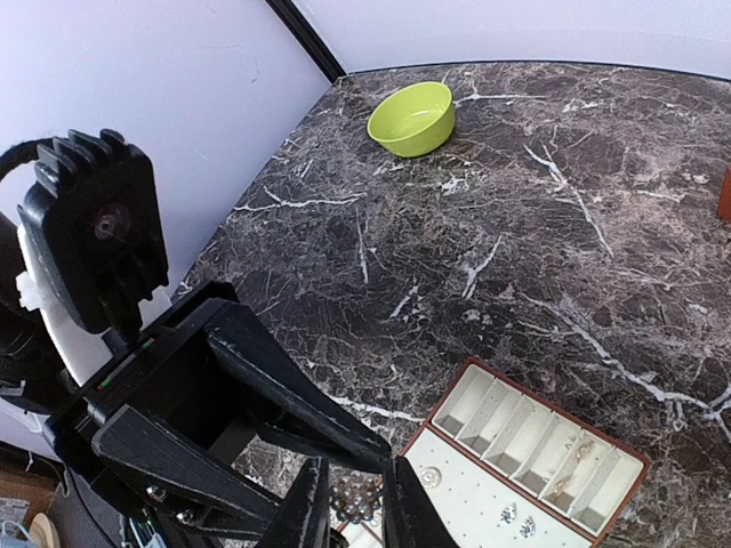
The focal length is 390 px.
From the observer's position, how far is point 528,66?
44.8cm

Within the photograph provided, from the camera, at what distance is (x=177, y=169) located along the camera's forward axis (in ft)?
2.043

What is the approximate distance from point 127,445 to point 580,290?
31.2cm

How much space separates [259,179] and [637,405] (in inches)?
25.10

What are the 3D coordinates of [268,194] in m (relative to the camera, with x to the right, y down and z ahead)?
(-0.139, -0.130, 0.615)

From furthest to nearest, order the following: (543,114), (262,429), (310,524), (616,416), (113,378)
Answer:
(543,114) > (616,416) > (262,429) > (113,378) > (310,524)

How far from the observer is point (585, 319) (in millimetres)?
266

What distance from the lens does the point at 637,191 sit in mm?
286

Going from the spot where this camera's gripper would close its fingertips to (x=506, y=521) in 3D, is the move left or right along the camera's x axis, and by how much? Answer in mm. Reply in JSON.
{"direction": "right", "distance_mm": 97}

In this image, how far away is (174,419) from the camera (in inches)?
5.26

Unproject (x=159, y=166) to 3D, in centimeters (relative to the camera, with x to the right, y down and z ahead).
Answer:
(-33.5, -18.7, 59.9)

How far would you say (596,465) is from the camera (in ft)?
0.642

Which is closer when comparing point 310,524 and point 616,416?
point 310,524

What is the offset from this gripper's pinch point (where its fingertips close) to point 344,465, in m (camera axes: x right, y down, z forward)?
(-0.004, 0.016, 0.036)

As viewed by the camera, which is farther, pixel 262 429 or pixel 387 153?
pixel 387 153

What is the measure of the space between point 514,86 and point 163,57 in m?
0.557

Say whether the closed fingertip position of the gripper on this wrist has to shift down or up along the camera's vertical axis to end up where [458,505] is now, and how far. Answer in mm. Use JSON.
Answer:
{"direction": "down", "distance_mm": 103}

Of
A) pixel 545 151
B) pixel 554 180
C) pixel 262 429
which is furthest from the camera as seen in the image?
pixel 545 151

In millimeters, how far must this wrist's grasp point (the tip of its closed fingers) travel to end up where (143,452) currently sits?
63

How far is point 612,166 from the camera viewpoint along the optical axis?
1.025 ft

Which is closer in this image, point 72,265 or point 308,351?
point 72,265

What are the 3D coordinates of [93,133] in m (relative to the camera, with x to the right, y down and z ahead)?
(-0.420, -0.228, 0.504)

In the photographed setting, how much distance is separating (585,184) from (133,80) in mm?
662

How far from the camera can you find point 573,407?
0.785 feet

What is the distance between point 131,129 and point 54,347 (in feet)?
1.724

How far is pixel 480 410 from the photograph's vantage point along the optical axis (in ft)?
0.853

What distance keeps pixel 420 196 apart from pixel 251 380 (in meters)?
0.341
